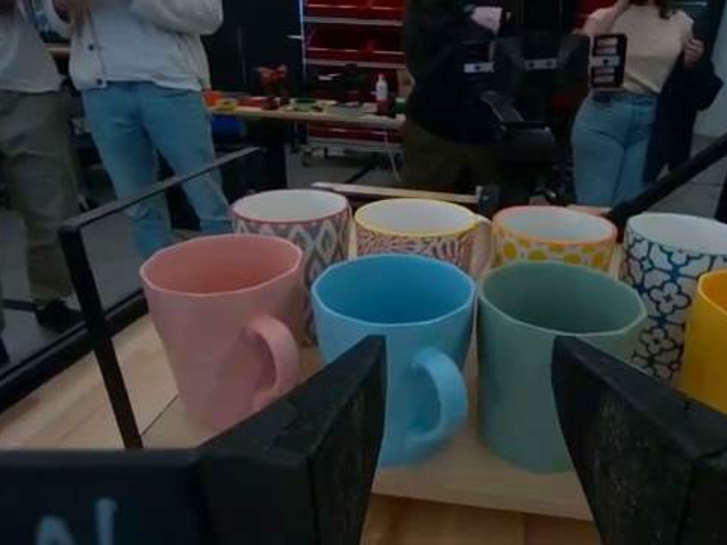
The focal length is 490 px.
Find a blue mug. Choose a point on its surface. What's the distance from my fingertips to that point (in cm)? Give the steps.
Where the fingertips would meet: at (479, 362), depth ≈ 11.0 cm
Blue mug: at (397, 295), depth ≈ 30.9 cm
Forward = object depth - fingertip depth = 30.9 - 11.0 = 19.9 cm
Right of the fingertips ≈ -3.3 cm
Down from the fingertips ≈ -0.7 cm
Straight-line distance = √(forward² + right² + down²) = √(19.9² + (-3.3)² + (-0.7)²) = 20.2 cm
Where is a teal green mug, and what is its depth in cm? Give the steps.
Pixel: (549, 300)
Opposite edges: (491, 448), (582, 267)
Apparent span = √((582 - 491)² + (448 - 267)²) = 203 px
Actual span ≈ 12.3 cm
Distance from the camera = focal length × actual span / apparent span = 490 × 12.3 / 203 = 29.7 cm
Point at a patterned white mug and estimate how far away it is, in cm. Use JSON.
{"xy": [680, 247], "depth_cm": 32.2}
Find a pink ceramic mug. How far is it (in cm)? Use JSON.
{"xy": [246, 324], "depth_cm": 26.8}
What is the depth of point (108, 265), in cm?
253.0
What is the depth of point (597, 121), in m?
2.245
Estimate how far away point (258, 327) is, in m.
0.263
